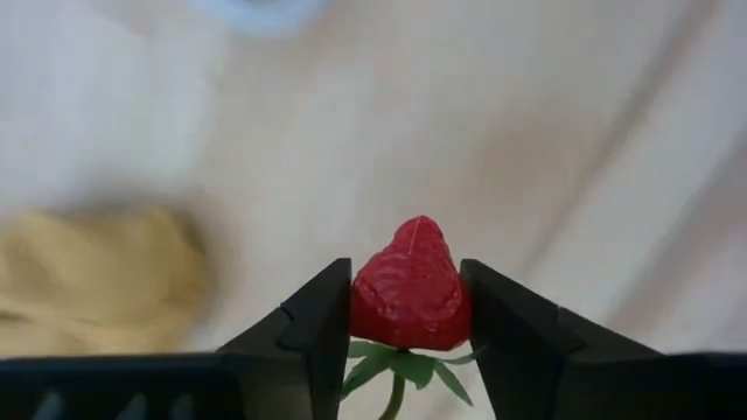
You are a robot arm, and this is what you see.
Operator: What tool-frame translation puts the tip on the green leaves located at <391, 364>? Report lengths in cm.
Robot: 0.6 centimetres left / 1.3 centimetres down / 2.0 centimetres back
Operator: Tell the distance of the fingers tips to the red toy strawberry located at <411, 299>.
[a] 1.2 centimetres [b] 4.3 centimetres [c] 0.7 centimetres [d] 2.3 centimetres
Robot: d
